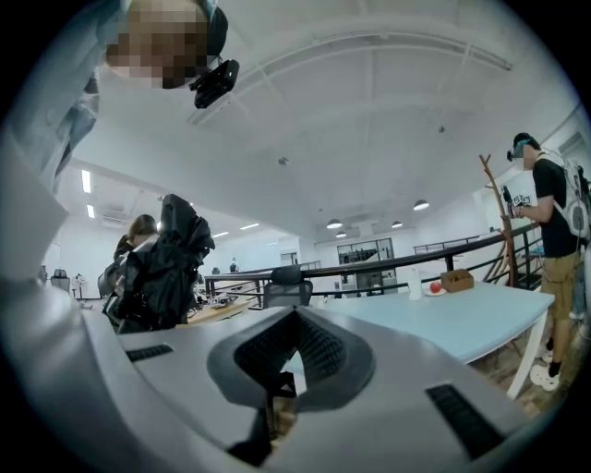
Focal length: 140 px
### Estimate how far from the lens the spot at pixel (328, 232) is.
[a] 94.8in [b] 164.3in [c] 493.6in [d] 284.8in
[d] 284.8in

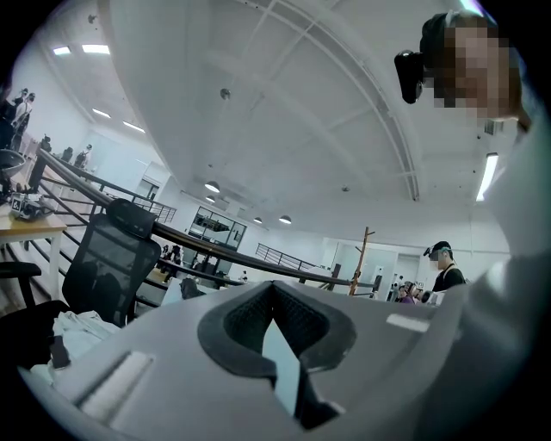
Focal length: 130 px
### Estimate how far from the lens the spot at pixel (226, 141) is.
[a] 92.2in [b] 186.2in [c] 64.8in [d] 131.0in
[d] 131.0in

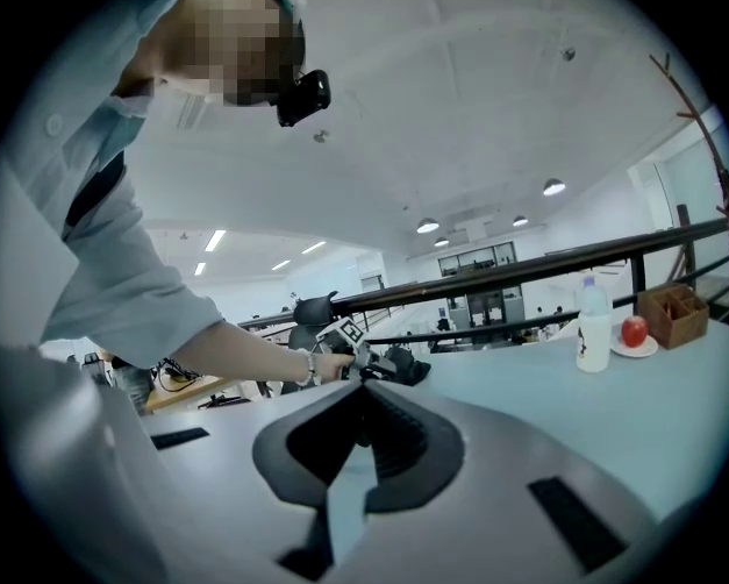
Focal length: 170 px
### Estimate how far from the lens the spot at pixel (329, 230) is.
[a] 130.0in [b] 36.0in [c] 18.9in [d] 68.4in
[a] 130.0in

